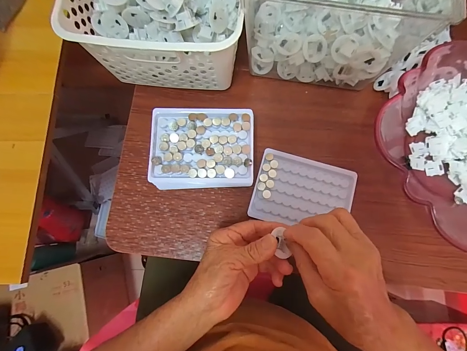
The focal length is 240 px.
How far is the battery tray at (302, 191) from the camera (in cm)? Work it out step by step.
Endpoints: (255, 182), (351, 208)
Real size ≈ 13.6 cm
Size in pixels = √((351 - 255)² + (208 - 182)²) = 99 px
Depth = focal length × real size / size in pixels = 240 × 13.6 / 99 = 33.0 cm
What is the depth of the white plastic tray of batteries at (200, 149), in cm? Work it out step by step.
Endpoints: (149, 148), (253, 148)
Real size ≈ 13.4 cm
Size in pixels = 253 - 149 = 104 px
Depth = focal length × real size / size in pixels = 240 × 13.4 / 104 = 30.9 cm
